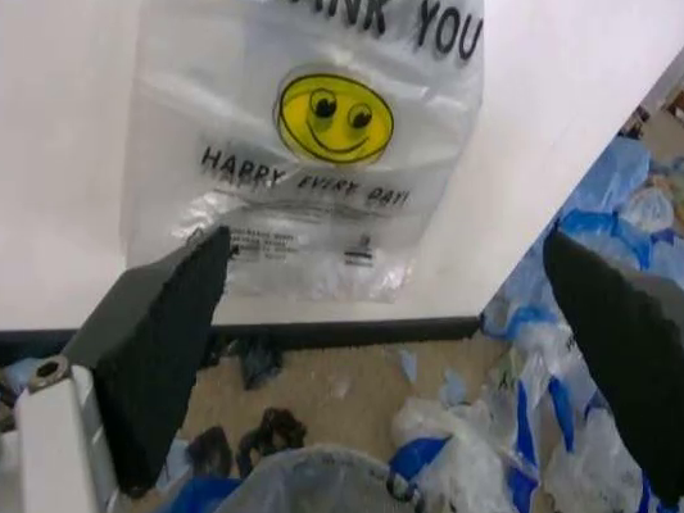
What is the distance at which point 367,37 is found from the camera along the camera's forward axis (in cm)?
33.7

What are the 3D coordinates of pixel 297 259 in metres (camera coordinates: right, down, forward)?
(-0.048, 0.003, 0.448)

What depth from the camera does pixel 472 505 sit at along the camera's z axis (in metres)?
0.577

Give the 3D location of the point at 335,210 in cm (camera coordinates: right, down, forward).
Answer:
(-0.7, -3.5, 43.1)

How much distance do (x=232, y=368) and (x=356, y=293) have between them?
0.757ft

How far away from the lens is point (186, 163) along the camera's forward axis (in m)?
0.355

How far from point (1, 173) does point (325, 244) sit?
0.295 metres

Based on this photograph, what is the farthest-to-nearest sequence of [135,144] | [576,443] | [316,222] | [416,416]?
[576,443] > [416,416] > [316,222] > [135,144]

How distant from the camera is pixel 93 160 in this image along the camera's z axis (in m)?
0.383

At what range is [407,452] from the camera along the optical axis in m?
0.628

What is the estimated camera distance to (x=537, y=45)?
0.473 meters

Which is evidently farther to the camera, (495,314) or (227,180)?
(495,314)

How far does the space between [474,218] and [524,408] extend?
1.168ft

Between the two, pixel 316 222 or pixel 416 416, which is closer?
pixel 316 222

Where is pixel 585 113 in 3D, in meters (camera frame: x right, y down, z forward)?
(0.345, -0.152, 0.578)

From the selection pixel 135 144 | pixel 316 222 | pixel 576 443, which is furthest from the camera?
pixel 576 443

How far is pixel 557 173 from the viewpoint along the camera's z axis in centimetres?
64.8

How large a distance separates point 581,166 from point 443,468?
0.418m

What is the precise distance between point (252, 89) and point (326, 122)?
0.067m

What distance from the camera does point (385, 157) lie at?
0.410m

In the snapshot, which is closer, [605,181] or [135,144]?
[135,144]

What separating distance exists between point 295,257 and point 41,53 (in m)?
0.250

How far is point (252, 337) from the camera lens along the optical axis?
24.93 inches
